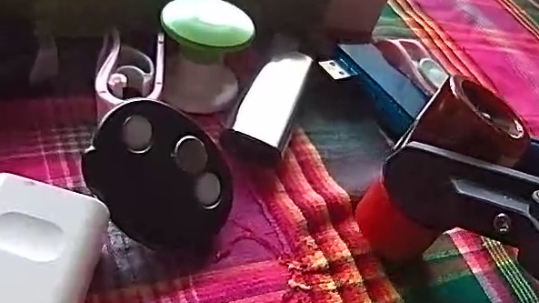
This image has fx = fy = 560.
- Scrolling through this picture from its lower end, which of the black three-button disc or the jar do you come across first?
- The black three-button disc
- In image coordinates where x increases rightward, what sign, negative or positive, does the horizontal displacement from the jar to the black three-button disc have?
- Negative
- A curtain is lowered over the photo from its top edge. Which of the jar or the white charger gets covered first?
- The jar
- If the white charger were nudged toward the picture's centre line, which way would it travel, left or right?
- Right
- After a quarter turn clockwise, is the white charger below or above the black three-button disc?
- Above
